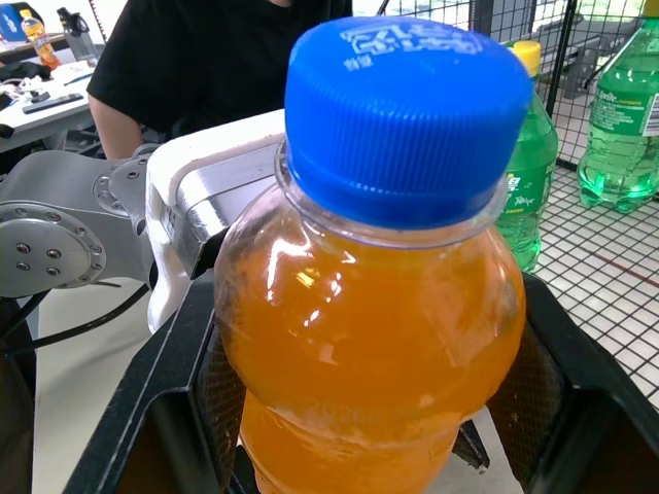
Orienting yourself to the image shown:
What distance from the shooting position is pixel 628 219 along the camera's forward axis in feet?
1.078

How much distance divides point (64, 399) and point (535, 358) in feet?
0.974

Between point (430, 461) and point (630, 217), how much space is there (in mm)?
344

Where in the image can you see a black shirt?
(206,51)

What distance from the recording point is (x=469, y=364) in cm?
6.0

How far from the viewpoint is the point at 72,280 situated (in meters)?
0.209

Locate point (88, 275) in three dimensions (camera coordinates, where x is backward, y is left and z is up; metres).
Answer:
(-0.208, 0.122, -0.015)

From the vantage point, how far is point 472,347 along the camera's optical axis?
60 mm

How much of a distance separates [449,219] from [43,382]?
1.057ft

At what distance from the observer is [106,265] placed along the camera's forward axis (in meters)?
0.206

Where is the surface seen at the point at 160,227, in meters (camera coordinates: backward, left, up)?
(-0.123, 0.050, 0.006)

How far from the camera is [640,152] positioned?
309 mm

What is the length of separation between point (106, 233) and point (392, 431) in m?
0.177

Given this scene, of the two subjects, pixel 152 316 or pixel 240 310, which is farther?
pixel 152 316

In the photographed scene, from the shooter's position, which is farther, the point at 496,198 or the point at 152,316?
the point at 152,316

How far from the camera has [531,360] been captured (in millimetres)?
66

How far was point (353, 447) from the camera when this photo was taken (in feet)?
0.224

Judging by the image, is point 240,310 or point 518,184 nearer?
point 240,310
